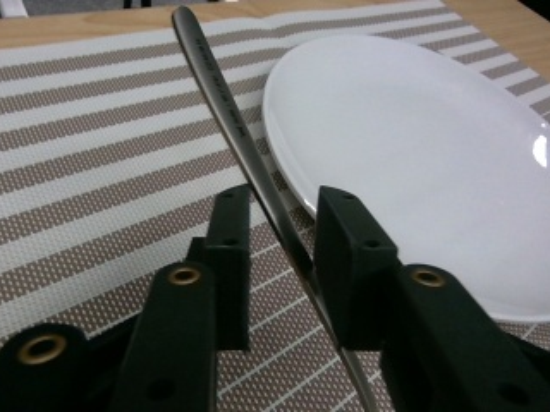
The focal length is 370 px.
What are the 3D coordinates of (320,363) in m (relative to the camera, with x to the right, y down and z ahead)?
(0.017, 0.058, 0.140)

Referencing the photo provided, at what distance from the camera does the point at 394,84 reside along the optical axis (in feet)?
0.837

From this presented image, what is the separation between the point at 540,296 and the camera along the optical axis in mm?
172

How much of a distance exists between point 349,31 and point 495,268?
0.209 m

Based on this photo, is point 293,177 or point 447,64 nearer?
point 293,177

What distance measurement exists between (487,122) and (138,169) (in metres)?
0.224

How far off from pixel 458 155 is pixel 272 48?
13.7cm

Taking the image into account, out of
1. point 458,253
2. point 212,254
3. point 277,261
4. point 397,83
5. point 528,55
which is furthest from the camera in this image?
point 528,55

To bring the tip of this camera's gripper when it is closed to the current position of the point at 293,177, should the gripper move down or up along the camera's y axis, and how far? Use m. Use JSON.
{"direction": "up", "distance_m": 0.019}

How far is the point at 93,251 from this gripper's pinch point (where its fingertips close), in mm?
77

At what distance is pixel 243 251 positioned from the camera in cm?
7.6

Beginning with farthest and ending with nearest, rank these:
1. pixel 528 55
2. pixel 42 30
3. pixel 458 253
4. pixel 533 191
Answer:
pixel 528 55 > pixel 533 191 > pixel 42 30 > pixel 458 253

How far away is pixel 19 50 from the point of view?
0.189 metres

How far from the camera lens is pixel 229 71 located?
22.6cm

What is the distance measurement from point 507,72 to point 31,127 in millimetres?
364

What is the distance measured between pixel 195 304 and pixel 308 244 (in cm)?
10.9

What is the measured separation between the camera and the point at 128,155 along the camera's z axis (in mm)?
169

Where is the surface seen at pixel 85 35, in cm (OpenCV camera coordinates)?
(-11.2, -10.1, 21.0)

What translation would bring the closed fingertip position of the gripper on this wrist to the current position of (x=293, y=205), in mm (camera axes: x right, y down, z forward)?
(6, -7, 66)

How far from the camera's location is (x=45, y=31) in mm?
203

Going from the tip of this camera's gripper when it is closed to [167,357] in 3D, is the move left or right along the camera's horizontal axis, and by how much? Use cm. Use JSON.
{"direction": "left", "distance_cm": 1.8}

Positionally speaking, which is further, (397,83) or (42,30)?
(397,83)

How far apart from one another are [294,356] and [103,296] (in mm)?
73

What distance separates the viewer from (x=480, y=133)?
9.85 inches

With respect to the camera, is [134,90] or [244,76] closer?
[134,90]

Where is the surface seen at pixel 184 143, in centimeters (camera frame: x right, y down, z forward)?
(-4.5, -3.1, 18.3)

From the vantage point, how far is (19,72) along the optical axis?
180 mm
